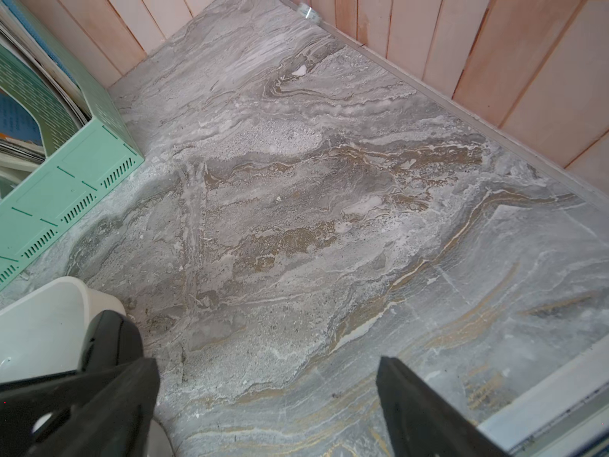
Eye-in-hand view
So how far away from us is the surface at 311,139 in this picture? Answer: About 0.327 m from the camera.
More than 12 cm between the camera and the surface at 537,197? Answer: Yes.
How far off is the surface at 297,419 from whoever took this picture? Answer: Maybe 0.224 m.
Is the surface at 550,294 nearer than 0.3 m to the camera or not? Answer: Yes.
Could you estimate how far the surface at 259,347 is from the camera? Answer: Close to 0.250 m.
